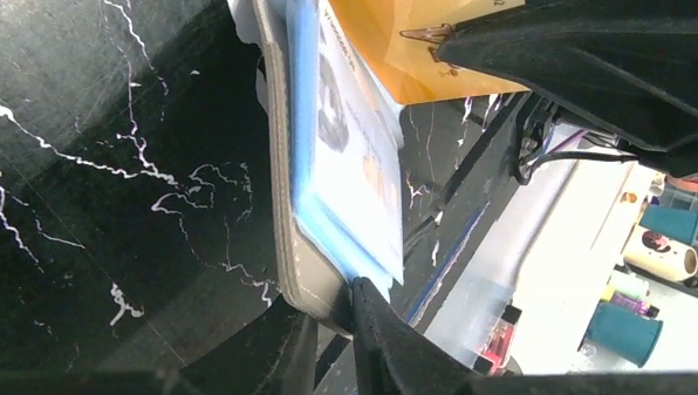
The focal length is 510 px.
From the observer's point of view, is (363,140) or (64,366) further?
(363,140)

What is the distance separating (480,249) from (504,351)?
488 mm

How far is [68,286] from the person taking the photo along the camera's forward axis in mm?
113

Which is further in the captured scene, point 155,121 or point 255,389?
point 155,121

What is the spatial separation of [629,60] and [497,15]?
0.038 meters

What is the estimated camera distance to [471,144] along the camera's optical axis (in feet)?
1.097

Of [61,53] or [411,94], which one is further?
[411,94]

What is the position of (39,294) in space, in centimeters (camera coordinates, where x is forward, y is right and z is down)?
(10.7, -6.7, 2.1)

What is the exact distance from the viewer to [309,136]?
0.105 meters

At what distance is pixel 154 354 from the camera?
0.479 feet

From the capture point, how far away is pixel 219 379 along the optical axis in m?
0.073

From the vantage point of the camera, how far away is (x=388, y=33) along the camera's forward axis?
0.160m

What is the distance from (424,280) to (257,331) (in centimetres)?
28.2

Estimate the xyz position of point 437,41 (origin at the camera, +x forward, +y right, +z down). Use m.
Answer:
(0.161, 0.028, -0.048)

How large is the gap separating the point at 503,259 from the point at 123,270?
55.8 centimetres

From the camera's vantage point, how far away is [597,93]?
0.523 ft

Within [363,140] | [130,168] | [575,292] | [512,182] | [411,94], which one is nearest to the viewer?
[130,168]

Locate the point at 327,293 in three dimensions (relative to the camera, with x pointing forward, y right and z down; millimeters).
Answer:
(116, -5, 22)

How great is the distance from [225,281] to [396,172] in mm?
68

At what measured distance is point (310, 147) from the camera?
10.5 cm

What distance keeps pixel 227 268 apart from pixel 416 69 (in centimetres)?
9.3

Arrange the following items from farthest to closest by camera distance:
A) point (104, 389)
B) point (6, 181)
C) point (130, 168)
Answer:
point (130, 168)
point (6, 181)
point (104, 389)

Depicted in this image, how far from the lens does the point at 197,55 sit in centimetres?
12.0
